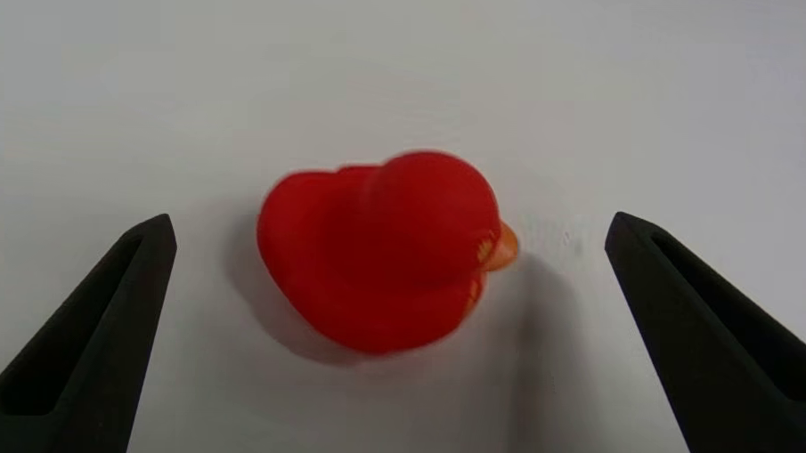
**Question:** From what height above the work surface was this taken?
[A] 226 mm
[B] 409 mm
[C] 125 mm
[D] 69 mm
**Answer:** [C]

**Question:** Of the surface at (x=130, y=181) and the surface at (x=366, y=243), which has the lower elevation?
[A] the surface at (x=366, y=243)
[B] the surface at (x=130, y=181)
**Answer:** [B]

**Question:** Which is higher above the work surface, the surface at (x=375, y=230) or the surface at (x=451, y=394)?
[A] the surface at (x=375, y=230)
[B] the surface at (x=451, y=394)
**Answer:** [A]

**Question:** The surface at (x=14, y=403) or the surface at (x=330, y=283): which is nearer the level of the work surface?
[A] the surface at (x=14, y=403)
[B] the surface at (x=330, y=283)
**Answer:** [B]

